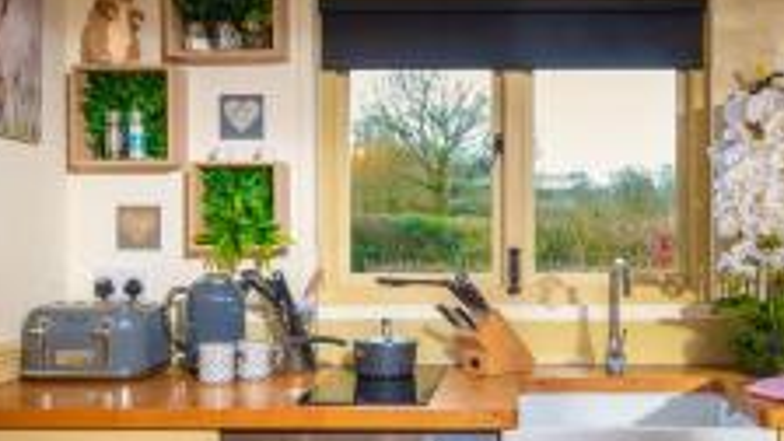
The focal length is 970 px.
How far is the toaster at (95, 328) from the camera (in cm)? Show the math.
Opposite edges: (20, 331), (170, 331)
Real size ≈ 37.9 cm
Size in pixels = 170 − 20 = 150 px
Depth = focal length × real size / size in pixels = 970 × 37.9 / 150 = 245.1 cm
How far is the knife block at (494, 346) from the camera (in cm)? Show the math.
Opposite edges: (456, 358), (534, 358)
Real size ≈ 21.2 cm
Size in pixels = 534 − 456 = 78 px
Depth = focal length × real size / size in pixels = 970 × 21.2 / 78 = 263.6 cm
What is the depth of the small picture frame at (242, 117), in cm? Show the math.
Opposite edges: (218, 117), (266, 117)
Real size ≈ 13.7 cm
Size in pixels = 266 − 218 = 48 px
Depth = focal length × real size / size in pixels = 970 × 13.7 / 48 = 276.9 cm
